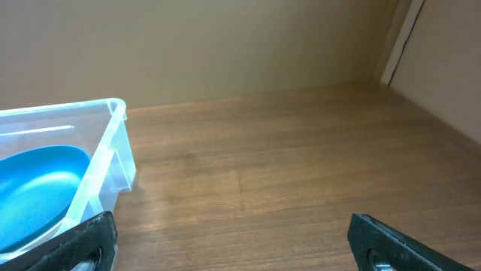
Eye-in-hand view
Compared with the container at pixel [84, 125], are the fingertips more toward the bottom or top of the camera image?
bottom
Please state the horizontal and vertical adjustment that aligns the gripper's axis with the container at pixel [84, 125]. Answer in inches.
left 10.5 / down 3.4
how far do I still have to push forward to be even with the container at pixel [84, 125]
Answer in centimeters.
31.2
